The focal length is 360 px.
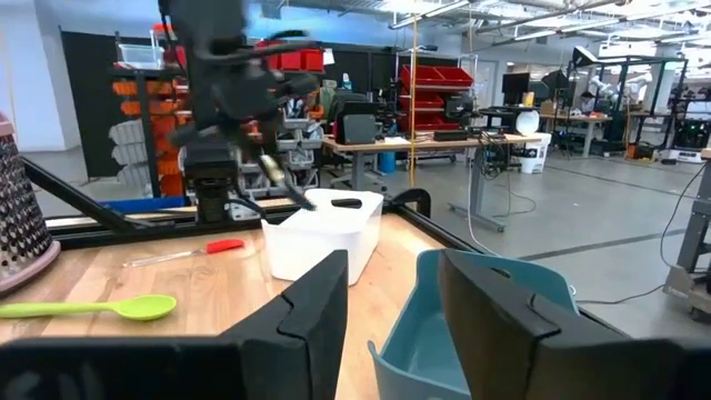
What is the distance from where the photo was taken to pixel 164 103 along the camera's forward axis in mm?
2231

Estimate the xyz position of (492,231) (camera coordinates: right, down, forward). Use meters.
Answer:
(1.132, 0.247, 2.996)

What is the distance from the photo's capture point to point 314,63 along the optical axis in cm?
225.1

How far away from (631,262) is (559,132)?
12.094 ft

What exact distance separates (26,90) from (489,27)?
596.8 centimetres

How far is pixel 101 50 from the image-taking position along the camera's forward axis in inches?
134.61

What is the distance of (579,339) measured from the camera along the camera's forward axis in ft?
0.185

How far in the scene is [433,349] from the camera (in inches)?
14.13

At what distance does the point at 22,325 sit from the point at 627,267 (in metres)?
3.006

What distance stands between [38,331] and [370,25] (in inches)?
207.09

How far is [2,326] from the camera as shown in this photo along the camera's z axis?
1.269 ft

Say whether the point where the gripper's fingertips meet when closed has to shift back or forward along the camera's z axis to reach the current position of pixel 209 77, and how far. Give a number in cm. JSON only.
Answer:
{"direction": "forward", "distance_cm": 25.5}

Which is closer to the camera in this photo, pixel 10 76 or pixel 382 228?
pixel 382 228

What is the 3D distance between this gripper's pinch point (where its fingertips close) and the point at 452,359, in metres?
0.283

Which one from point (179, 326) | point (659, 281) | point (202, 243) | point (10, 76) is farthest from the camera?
point (10, 76)

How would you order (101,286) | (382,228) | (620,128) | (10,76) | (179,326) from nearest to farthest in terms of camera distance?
(179,326) → (101,286) → (382,228) → (10,76) → (620,128)

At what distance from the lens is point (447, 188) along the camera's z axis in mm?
4109

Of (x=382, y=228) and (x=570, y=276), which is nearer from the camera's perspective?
(x=382, y=228)

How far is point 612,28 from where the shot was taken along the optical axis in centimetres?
530.5

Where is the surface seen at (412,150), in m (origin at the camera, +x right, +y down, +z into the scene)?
(0.375, -0.347, 2.426)

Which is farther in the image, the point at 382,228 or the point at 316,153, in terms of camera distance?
the point at 316,153

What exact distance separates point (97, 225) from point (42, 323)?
0.260 m

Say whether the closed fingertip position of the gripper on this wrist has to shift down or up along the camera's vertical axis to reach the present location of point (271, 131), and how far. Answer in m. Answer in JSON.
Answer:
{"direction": "up", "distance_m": 0.101}

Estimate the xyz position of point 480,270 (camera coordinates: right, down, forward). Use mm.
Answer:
(30, 17, 88)

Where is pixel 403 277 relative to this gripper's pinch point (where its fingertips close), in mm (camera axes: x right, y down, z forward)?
(55, 87, 397)

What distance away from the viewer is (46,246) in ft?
1.676

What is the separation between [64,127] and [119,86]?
9.359 feet
